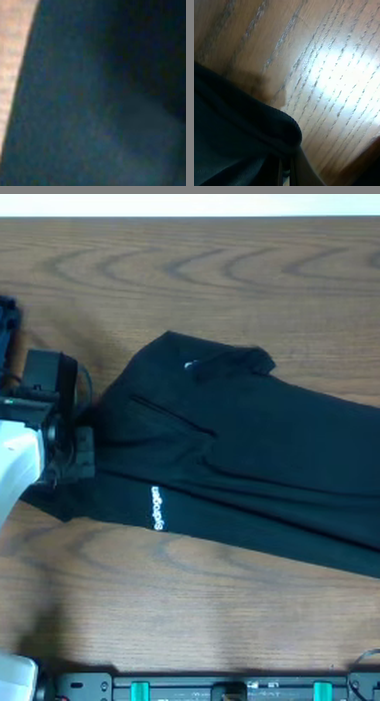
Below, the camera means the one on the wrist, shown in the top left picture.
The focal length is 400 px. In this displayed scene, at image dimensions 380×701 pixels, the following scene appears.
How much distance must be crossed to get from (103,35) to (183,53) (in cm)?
2.5

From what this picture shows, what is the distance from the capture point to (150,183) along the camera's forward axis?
140 mm

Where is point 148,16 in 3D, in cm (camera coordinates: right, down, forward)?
(1.7, -2.3, 12.3)

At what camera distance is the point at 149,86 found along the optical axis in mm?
131

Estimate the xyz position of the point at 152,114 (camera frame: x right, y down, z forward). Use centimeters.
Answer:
(1.9, 0.7, 13.4)

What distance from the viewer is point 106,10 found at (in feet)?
0.41

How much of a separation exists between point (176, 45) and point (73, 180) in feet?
0.20

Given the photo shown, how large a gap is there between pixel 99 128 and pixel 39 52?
31 mm

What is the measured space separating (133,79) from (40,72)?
0.03 m

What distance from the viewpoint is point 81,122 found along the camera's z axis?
14.1 cm

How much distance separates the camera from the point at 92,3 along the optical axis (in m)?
0.13

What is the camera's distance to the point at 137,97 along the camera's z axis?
0.13 metres

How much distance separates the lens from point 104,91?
0.14 metres

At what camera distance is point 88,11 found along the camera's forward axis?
0.13 m

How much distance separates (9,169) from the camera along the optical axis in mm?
154

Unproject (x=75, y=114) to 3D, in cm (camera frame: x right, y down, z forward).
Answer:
(-0.5, 0.7, 14.1)

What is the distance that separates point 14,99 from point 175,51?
0.06 m
